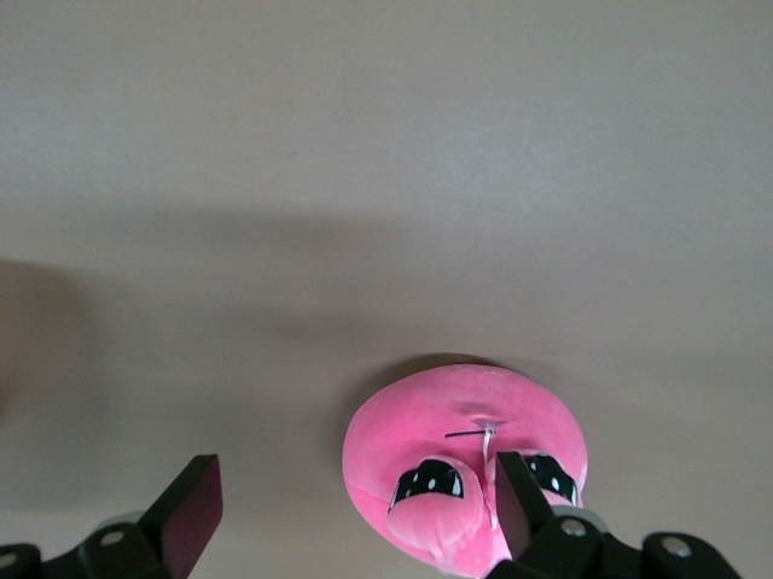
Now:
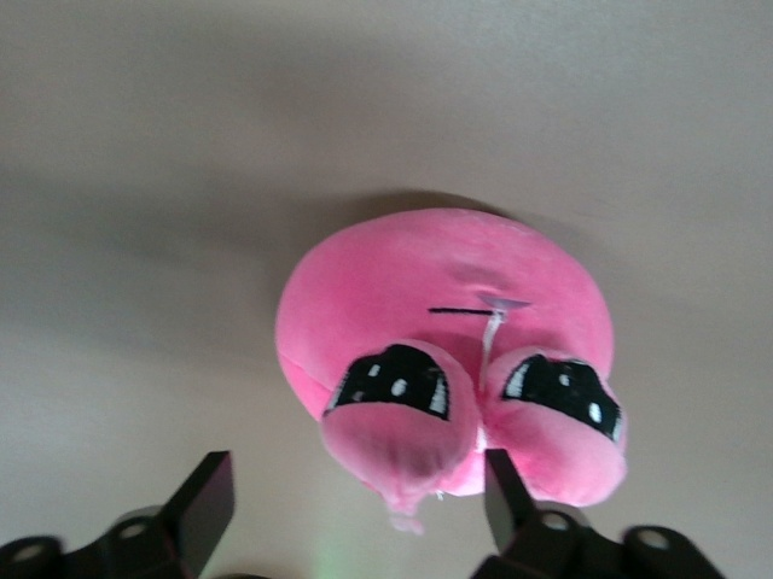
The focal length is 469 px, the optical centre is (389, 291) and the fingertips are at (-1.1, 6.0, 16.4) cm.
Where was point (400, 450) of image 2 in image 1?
[437, 520]
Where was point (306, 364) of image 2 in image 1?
[369, 487]
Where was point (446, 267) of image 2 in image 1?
[452, 406]
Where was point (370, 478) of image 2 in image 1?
[423, 543]
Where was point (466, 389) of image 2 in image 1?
[473, 480]
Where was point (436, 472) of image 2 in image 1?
[461, 531]
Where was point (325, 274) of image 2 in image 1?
[373, 421]
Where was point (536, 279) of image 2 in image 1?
[513, 405]
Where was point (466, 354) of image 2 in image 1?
[472, 459]
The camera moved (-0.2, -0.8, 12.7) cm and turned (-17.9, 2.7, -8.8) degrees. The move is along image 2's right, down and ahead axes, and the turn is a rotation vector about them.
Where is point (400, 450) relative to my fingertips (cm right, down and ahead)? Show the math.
Same point in image 1: (437, 520)
Lens distortion: small
With the camera's turn undone = (437, 520) rotated by (17.9, -2.7, 8.8) degrees = (390, 361)
Disparity in y = 361 - 450 = -89 px
Pixels from centre = 361 - 291 = 70 px
Depth = (focal length * move down - pixels from centre * move ahead) / disparity = (469 * (-0.8) - 70 * 12.7) / (-89) = (-375.2 - 889) / (-89) = -1264.2 / (-89) = 14.2 cm
Right of the camera = (x - centre x) * depth / focal length = (400 - 389) * 14.2 / 469 = 0.3 cm
Down from the camera = (y - centre y) * depth / focal length = (450 - 291) * 14.2 / 469 = 4.8 cm
From the fingertips = (right, down, depth) - fingertips = (0.3, 4.8, 14.2) - (-1.1, 6.0, 16.4) = (1.4, -1.2, -2.2) cm
Between the fingers? maybe
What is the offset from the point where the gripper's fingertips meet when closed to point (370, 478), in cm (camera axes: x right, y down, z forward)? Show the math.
Same point in image 1: (423, 543)
Lens distortion: small
With the camera's turn undone = (423, 543) rotated by (17.9, -2.7, 8.8) degrees = (374, 377)
Disparity in y = 377 - 478 = -101 px
Pixels from centre = 377 - 291 = 86 px
Depth = (focal length * move down - pixels from centre * move ahead) / disparity = (469 * (-0.8) - 86 * 12.7) / (-101) = (-375.2 - 1092.2) / (-101) = -1467.4 / (-101) = 14.5 cm
Right of the camera = (x - centre x) * depth / focal length = (370 - 389) * 14.5 / 469 = -0.6 cm
Down from the camera = (y - centre y) * depth / focal length = (478 - 291) * 14.5 / 469 = 5.8 cm
From the fingertips = (right, down, depth) - fingertips = (-0.6, 5.8, 14.5) - (-1.1, 6.0, 16.4) = (0.5, -0.2, -1.9) cm
Between the fingers? yes
